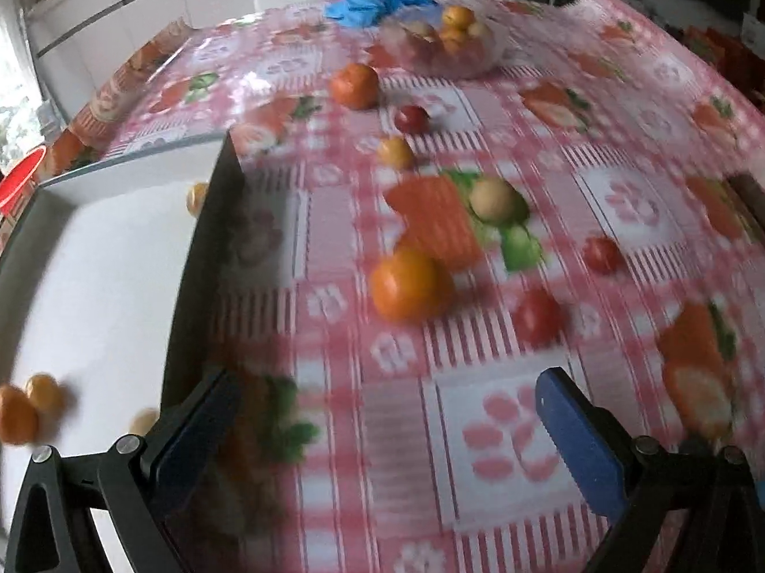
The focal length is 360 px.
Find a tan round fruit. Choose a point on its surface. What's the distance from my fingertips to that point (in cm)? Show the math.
Where the fingertips would meet: at (386, 359), depth ≈ 13.1 cm
Tan round fruit: at (493, 199), depth ≈ 18.4 cm
Forward = object depth - fingertip depth = 18.4 - 13.1 = 5.3 cm
Right of the fingertips ≈ 5.8 cm
Down from the fingertips ≈ -7.1 cm
Straight-line distance = √(forward² + right² + down²) = √(5.3² + 5.8² + (-7.1)²) = 10.6 cm
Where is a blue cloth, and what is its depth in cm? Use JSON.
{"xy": [362, 6], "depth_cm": 40.1}
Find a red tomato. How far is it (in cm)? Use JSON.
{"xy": [538, 316], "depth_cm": 14.5}
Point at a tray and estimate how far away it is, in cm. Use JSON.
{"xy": [99, 295], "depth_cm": 17.5}
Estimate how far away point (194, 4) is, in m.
0.969
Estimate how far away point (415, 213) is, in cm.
20.5
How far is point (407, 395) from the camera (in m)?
0.148
